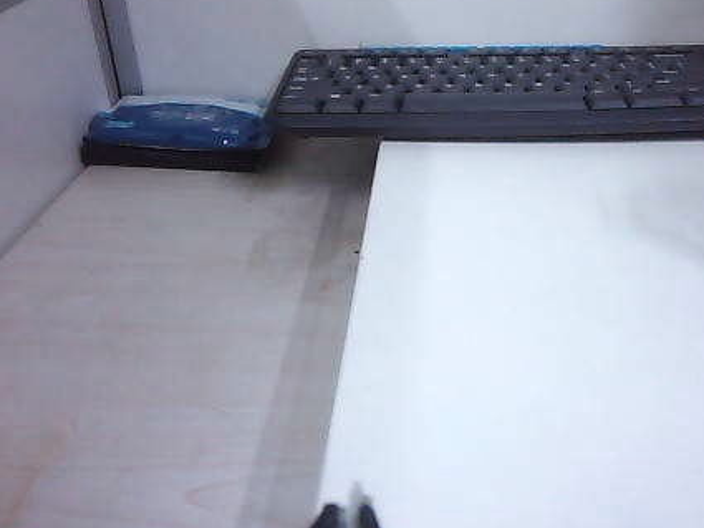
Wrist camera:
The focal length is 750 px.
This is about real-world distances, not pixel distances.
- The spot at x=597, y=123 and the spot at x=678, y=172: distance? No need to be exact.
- approx. 6 cm
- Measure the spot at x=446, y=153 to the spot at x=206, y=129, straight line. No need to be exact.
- approx. 19 cm
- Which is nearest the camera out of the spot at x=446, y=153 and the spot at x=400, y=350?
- the spot at x=400, y=350
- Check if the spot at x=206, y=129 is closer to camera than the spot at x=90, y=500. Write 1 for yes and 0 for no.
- 0
